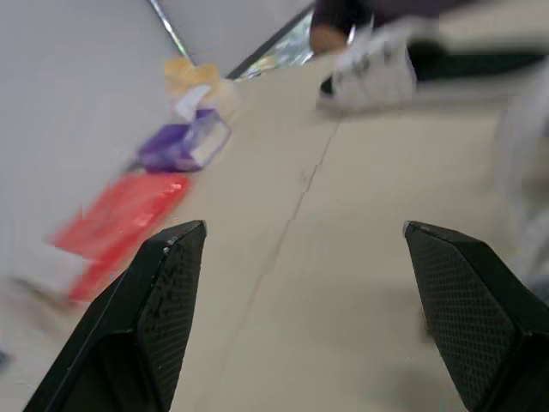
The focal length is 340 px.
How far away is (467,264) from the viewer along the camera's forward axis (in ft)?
0.23

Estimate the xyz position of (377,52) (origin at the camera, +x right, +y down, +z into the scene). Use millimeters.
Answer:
(114, -171, 372)

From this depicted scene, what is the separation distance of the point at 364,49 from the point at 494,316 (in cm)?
39.2

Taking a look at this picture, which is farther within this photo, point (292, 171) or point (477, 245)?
point (292, 171)

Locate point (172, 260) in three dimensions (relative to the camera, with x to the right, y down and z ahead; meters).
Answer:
(-0.022, 0.012, 0.073)

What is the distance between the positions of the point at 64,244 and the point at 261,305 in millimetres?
360

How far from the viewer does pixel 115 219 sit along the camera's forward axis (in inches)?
18.52

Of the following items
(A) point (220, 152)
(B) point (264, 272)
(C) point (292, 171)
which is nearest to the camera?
(B) point (264, 272)

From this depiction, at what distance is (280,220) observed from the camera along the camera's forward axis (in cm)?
34.0

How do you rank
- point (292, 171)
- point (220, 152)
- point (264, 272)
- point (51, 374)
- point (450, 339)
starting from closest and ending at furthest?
point (51, 374), point (450, 339), point (264, 272), point (292, 171), point (220, 152)

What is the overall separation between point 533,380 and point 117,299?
74 millimetres

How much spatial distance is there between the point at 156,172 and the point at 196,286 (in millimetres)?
489

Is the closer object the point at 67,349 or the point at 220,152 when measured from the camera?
the point at 67,349

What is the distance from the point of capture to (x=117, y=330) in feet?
0.18

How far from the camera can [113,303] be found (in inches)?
2.41

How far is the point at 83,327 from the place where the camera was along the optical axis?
0.06 meters

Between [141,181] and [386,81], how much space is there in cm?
38.8

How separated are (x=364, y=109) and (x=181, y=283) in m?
0.39

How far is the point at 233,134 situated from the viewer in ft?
1.86

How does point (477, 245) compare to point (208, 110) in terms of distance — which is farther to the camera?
point (208, 110)

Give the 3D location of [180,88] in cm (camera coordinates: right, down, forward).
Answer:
(-16.7, -20.9, 59.5)

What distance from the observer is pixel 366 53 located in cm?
38.1

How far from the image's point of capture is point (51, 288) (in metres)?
0.41
